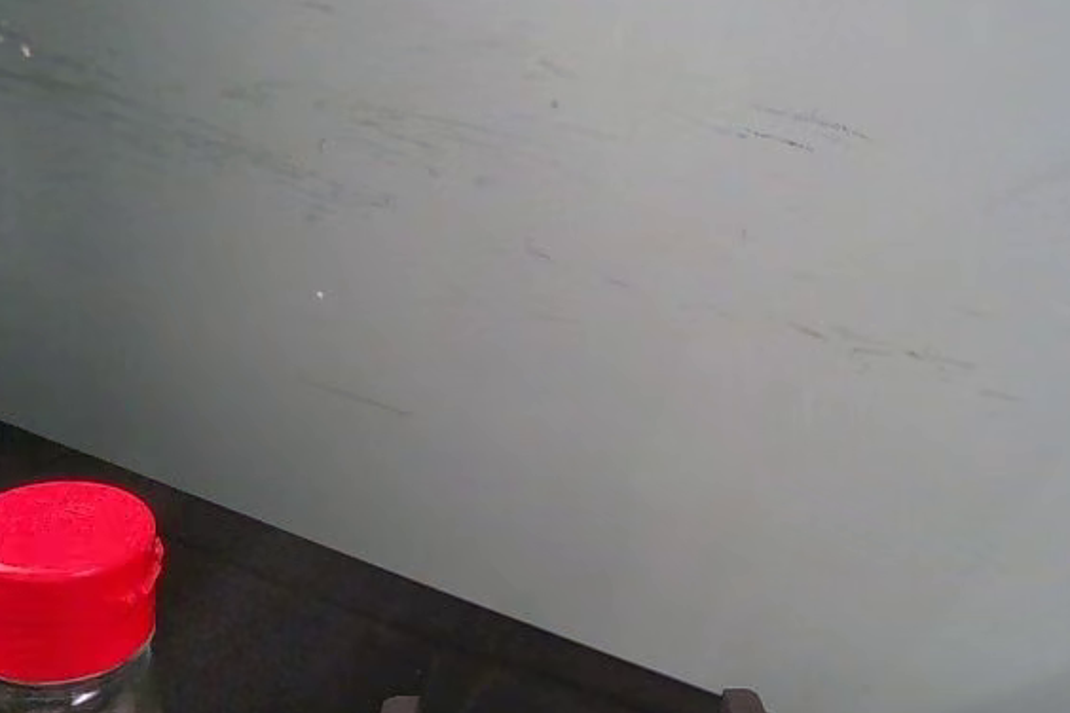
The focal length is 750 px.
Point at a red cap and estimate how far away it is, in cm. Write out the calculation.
Position in the image: (57, 556)
Endpoints: (53, 482), (70, 680)
Size in the image = √((70 - 53)² + (680 - 482)²) = 199 px
Physical size ≈ 3.4 cm
Depth = focal length · physical size / size in the image = 750 · 3.4 / 199 = 12.8 cm
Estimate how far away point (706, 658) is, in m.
0.74
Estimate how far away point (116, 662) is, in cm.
13.1
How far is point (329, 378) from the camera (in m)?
0.73
